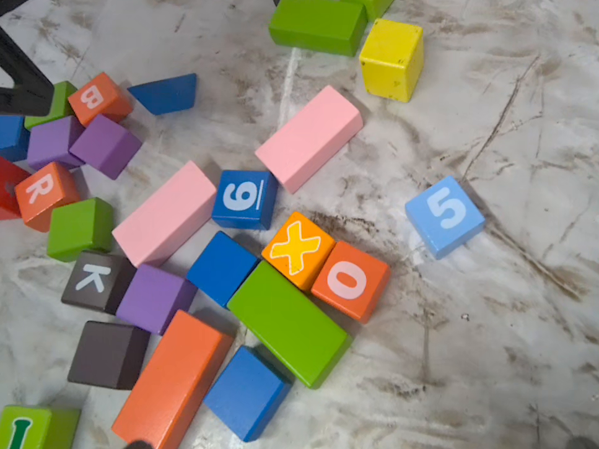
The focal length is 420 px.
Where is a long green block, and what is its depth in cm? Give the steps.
Location: (280, 315)
Edge pixels: (244, 283), (333, 366)
Size in the image = sqrt((333 - 244)**2 + (366 - 283)**2) = 122 px
Real size ~ 6.0 cm
Depth = focal length * real size / size in the image = 420 * 6.0 / 122 = 20.7 cm
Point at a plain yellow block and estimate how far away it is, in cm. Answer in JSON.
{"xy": [392, 52], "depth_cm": 23.3}
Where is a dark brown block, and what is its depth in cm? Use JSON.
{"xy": [111, 348], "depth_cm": 21.3}
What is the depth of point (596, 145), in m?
0.227
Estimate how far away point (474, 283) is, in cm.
21.1
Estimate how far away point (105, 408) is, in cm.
21.8
